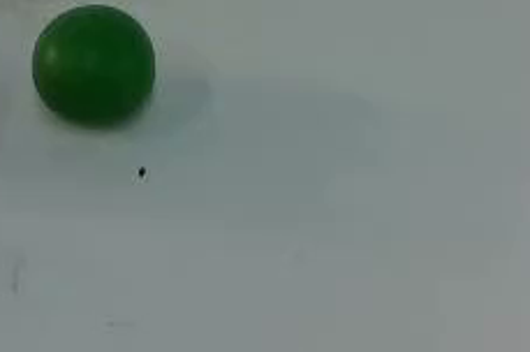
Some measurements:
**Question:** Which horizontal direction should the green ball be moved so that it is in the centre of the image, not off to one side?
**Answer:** right

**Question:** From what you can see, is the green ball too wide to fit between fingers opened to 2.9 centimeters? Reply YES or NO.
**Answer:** YES

